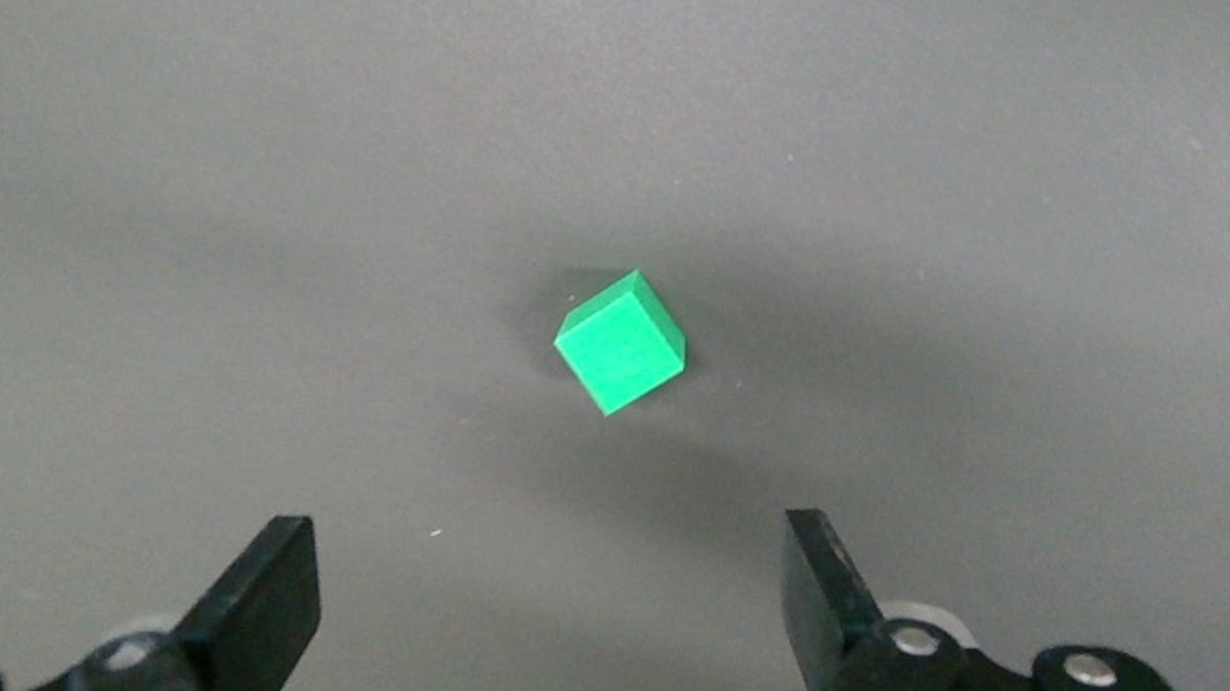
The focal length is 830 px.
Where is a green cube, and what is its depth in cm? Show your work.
Position in the image: (620, 343)
Edge pixels: (576, 375), (669, 312)
Span in the image = √((669 - 576)² + (375 - 312)²) = 112 px
True span ≈ 4.3 cm
Distance from the camera = focal length × true span / span in the image = 830 × 4.3 / 112 = 31.9 cm
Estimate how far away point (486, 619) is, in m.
0.366
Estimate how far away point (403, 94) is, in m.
0.320
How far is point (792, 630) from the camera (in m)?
0.144
